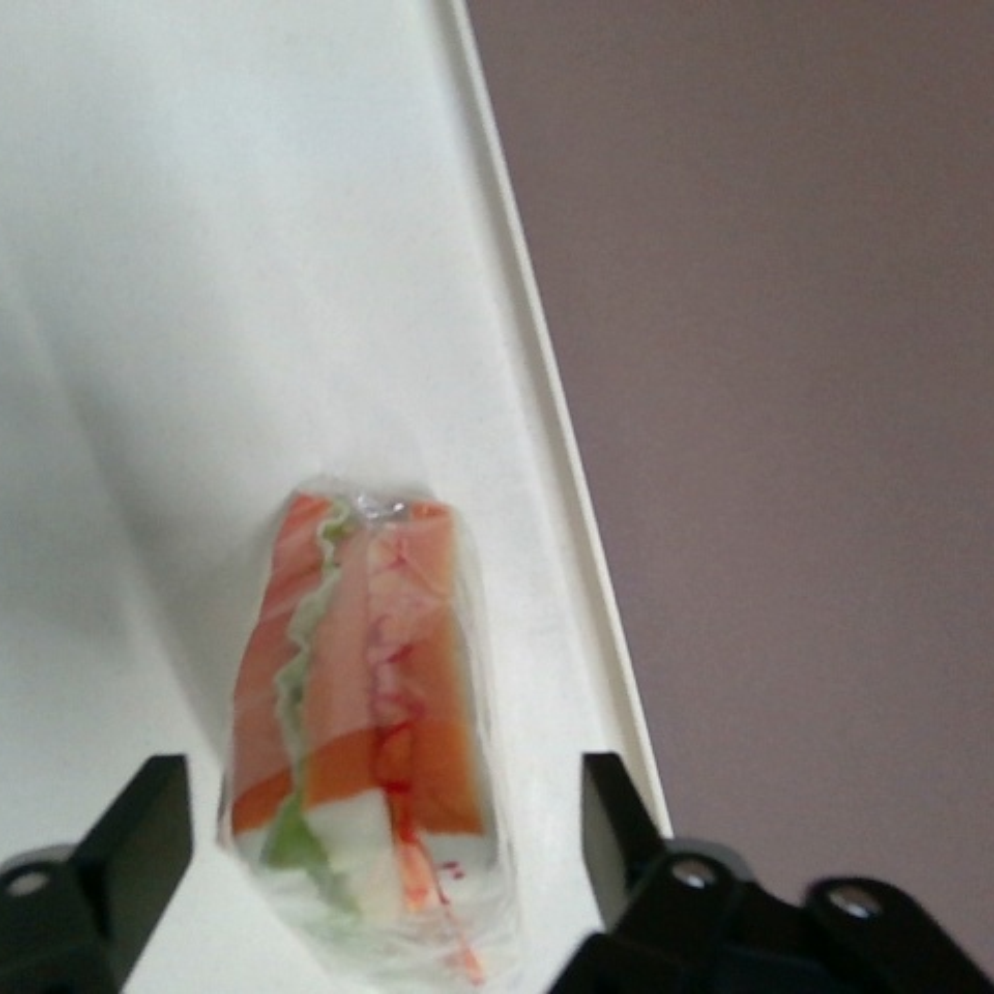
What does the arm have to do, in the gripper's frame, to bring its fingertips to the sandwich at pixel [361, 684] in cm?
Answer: Left 0.5cm / up 1.9cm / back 0.4cm
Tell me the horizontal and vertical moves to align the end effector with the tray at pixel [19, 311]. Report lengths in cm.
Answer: Left 10.3cm / up 9.5cm
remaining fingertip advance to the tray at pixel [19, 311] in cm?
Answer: 6.9cm
